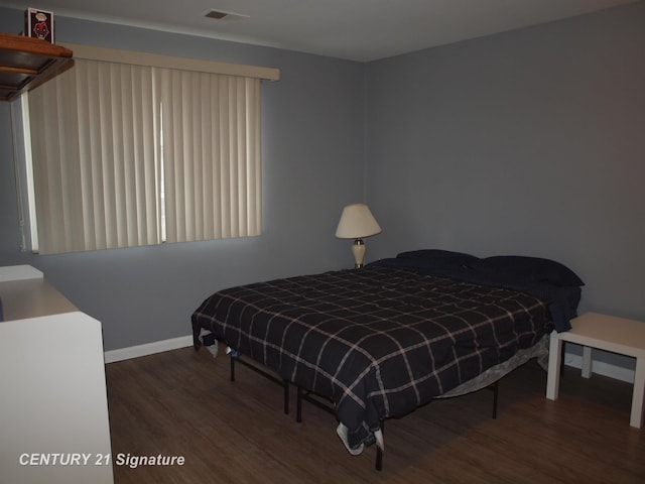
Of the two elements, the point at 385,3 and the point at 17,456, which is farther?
the point at 385,3

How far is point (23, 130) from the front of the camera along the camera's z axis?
11.2ft

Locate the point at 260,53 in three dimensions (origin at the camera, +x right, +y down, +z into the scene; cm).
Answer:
(-53, -161, 441)

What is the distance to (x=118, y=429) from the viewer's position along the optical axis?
289 cm

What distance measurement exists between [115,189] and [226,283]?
122 cm

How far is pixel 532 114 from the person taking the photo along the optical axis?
12.8 feet

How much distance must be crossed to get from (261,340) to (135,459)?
86cm

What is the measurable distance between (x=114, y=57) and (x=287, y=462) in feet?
9.48

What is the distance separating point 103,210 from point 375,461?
2573 millimetres

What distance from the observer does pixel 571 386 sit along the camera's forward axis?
136 inches

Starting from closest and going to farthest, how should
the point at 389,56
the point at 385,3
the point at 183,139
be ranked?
the point at 385,3
the point at 183,139
the point at 389,56

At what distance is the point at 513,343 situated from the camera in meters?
2.98

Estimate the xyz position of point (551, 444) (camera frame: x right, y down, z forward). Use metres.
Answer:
(1.21, 1.07, 2.72)

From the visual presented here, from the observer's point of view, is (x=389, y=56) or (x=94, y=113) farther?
(x=389, y=56)

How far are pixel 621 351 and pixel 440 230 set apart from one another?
76.9 inches

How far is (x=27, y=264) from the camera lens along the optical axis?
135 inches

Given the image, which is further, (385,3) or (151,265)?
(151,265)

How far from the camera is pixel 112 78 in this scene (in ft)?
12.1

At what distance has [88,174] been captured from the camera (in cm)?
366

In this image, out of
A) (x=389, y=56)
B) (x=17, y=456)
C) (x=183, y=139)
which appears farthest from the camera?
(x=389, y=56)

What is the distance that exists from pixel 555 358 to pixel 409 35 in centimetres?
264

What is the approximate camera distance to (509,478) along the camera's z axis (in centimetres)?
242

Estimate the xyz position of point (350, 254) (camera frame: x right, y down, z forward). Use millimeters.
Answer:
(285, 130, 5289)
